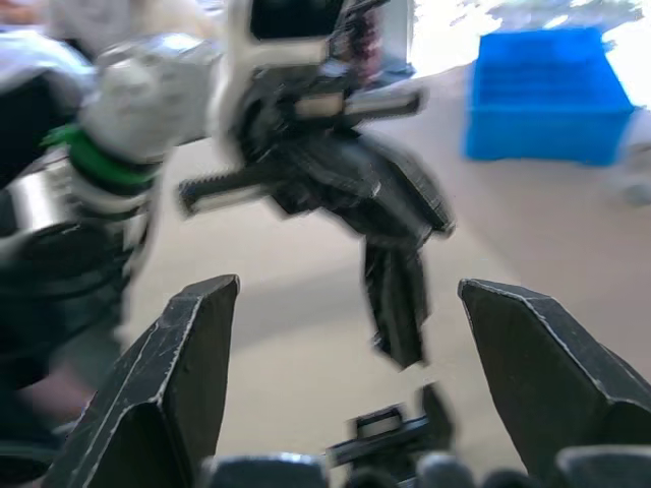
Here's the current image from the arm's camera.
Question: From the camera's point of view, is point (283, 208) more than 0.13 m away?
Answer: yes

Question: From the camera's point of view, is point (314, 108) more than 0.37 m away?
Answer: no

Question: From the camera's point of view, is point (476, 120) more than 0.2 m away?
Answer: yes

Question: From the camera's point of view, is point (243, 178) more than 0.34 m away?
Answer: no

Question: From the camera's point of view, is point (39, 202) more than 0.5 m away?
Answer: no

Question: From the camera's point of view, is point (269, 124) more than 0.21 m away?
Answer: no

